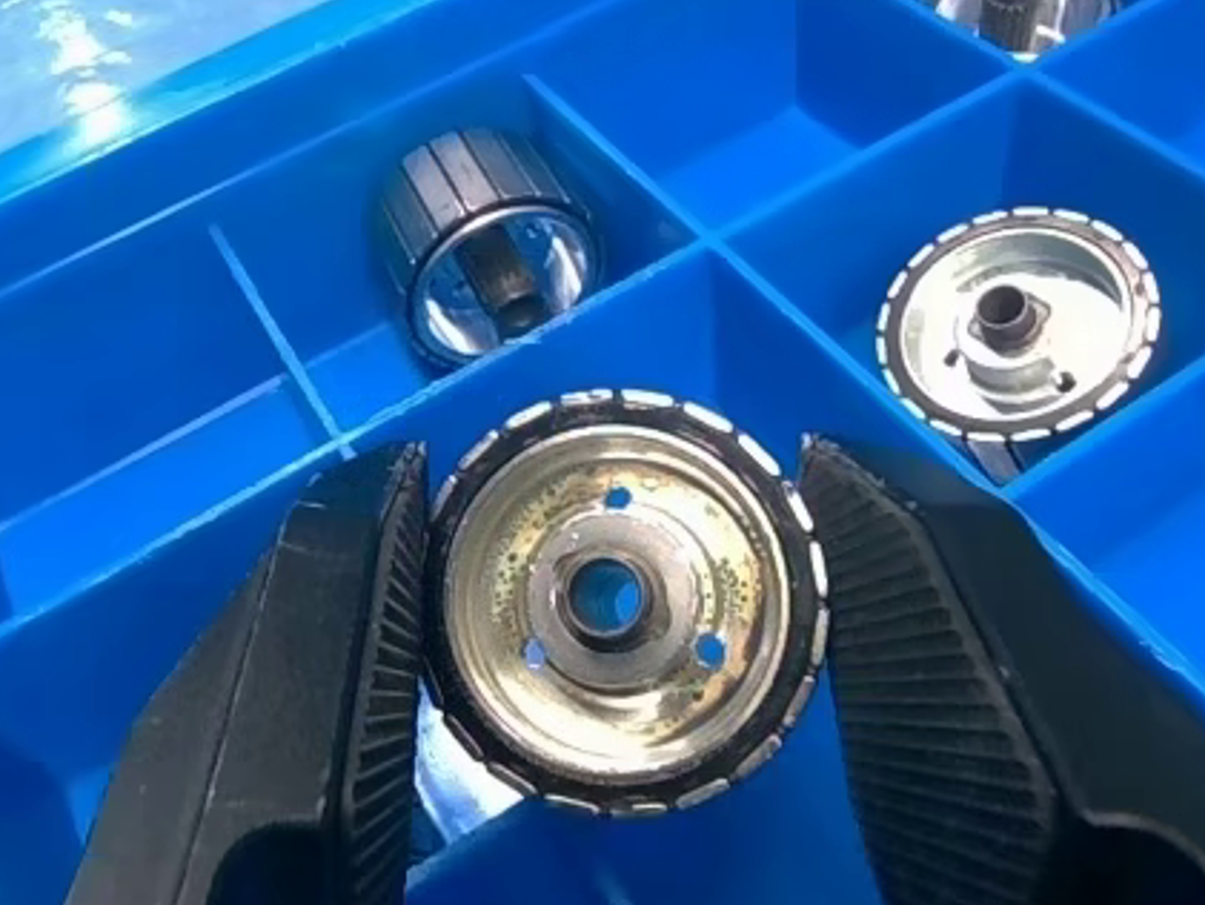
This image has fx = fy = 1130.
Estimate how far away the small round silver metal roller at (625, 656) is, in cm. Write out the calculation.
Actual size: about 3.5 cm
Edge pixels: (620, 814), (635, 394)
Apparent size = sqrt((635 - 620)^2 + (814 - 394)^2) = 420 px
Depth = focal length * actual size / apparent size = 1130 * 3.5 / 420 = 9.4 cm
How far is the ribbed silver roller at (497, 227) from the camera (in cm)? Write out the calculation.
Actual size: about 2.9 cm
Edge pixels: (392, 280), (569, 192)
Apparent size = sqrt((569 - 392)^2 + (280 - 192)^2) = 198 px
Depth = focal length * actual size / apparent size = 1130 * 2.9 / 198 = 16.6 cm
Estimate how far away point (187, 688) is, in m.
0.068
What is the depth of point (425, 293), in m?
0.164
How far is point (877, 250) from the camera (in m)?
0.164
